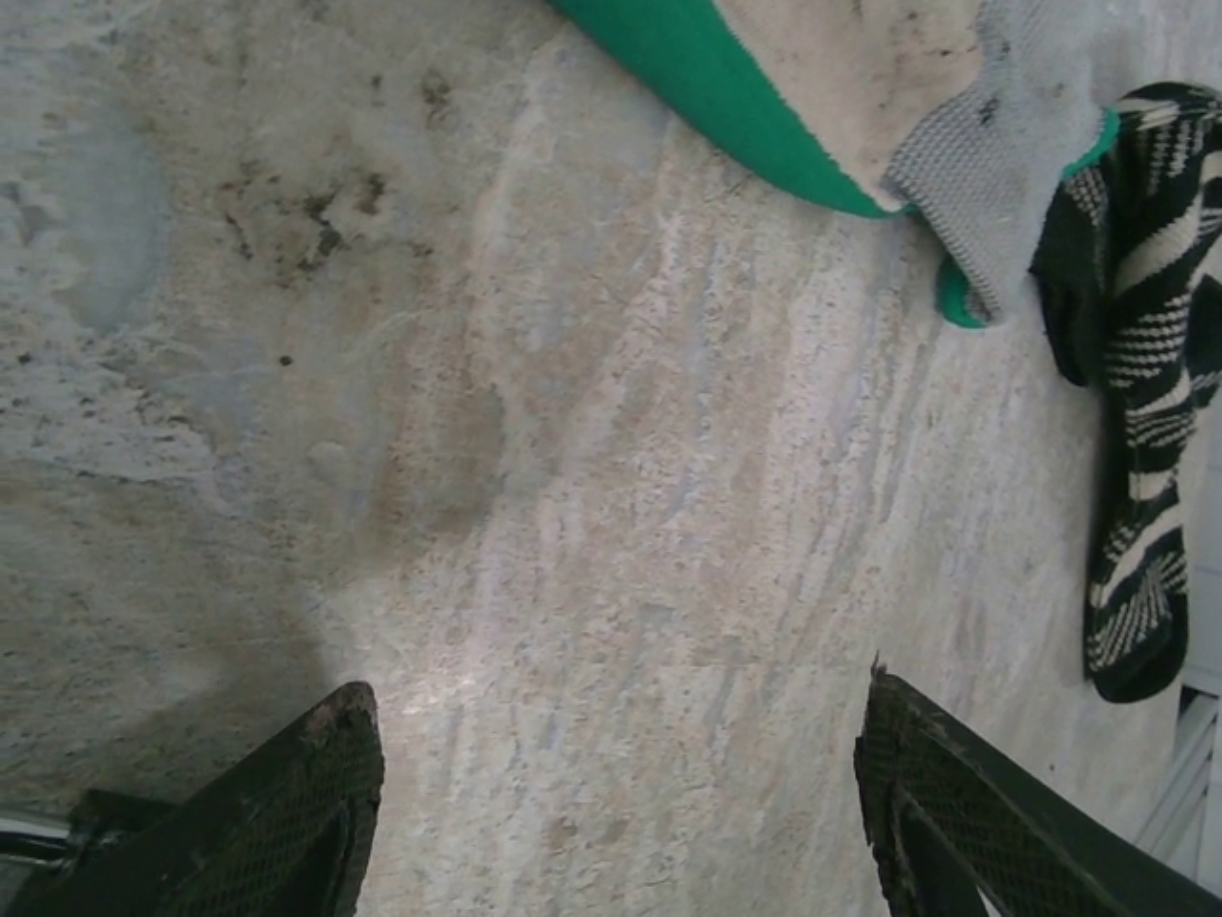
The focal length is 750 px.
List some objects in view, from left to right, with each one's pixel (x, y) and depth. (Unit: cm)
1. green and gray cloth: [967, 115]; 14.0 cm
2. black and white sock: [1131, 308]; 22.4 cm

